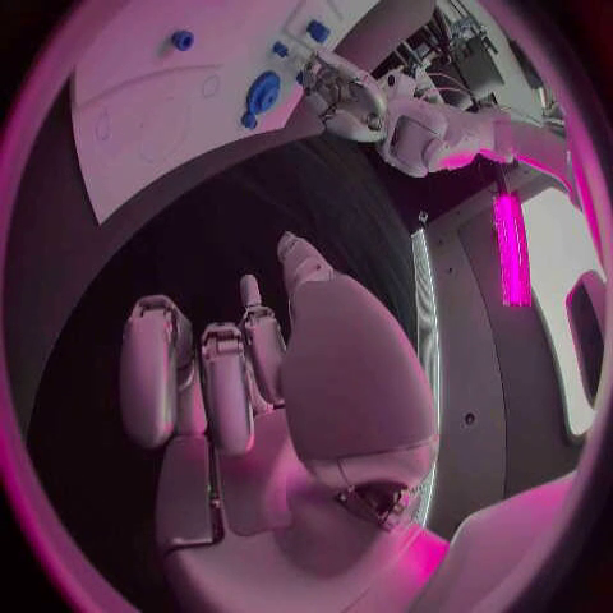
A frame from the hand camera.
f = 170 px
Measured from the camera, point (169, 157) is 0.139 metres away.
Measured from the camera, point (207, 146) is 0.186 metres away.
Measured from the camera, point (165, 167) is 0.144 metres away.
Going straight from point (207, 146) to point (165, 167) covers 0.072 metres.
